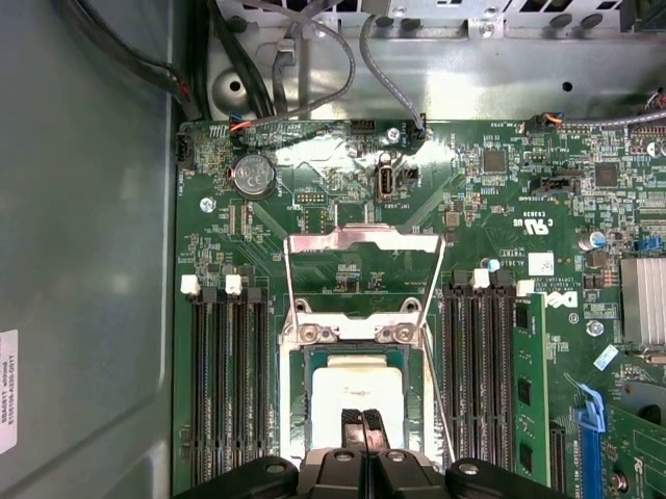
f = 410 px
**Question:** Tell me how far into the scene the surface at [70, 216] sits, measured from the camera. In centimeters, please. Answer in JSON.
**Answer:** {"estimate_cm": 12.9}

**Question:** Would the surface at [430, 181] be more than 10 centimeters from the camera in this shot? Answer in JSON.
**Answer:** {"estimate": true}

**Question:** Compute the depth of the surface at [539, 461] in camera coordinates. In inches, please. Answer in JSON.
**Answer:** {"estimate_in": 7.0}

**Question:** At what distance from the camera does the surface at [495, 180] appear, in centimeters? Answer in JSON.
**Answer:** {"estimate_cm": 21.1}

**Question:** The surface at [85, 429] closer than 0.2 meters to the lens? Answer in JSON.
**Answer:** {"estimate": true}

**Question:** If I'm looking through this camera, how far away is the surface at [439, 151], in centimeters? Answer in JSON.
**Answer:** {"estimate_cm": 21.2}

